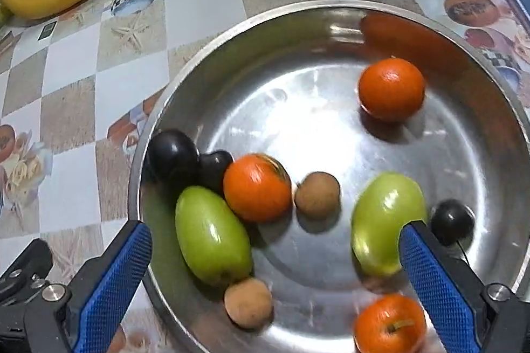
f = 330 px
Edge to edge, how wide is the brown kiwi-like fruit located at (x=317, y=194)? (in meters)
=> Somewhere near 0.024 meters.
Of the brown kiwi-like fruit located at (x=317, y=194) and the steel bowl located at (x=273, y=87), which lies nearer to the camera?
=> the brown kiwi-like fruit
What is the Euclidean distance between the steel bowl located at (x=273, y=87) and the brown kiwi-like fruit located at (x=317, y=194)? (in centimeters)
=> Estimated: 8.2 centimeters.
